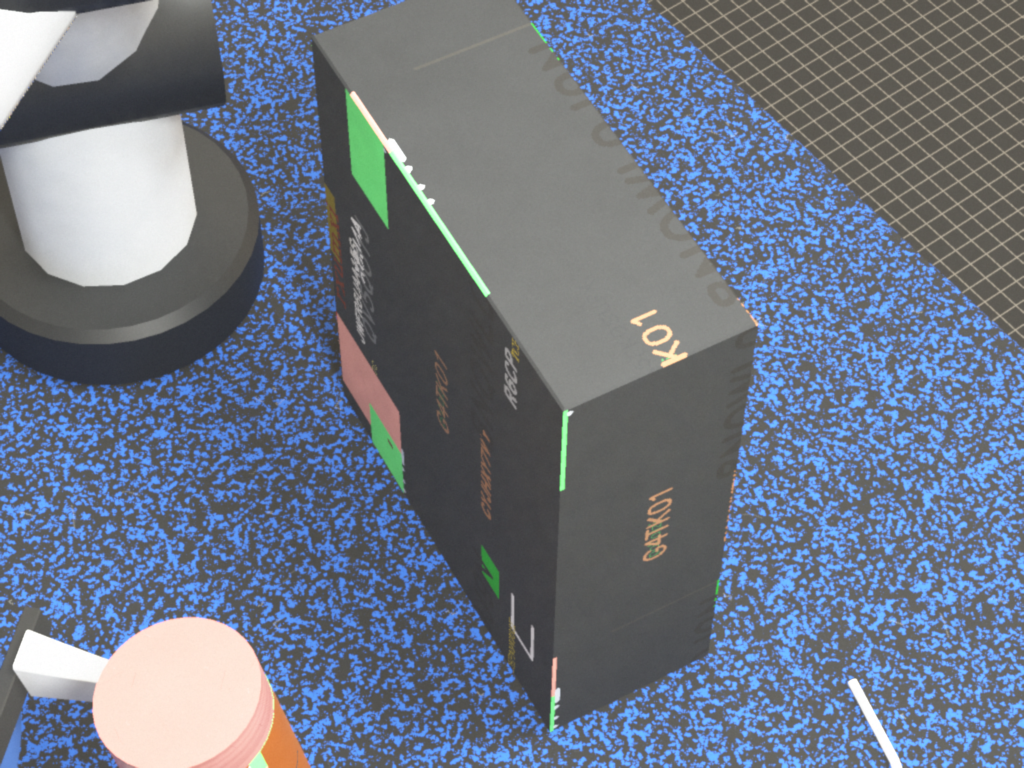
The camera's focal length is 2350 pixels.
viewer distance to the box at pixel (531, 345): 68.8 centimeters
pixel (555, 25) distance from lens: 104.2 centimeters
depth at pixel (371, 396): 88.4 centimeters
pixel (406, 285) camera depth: 77.6 centimeters
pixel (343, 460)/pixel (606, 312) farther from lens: pixel (343, 460)
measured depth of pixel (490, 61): 75.3 centimeters
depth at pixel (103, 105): 81.8 centimeters
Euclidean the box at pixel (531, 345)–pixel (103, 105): 21.4 centimeters
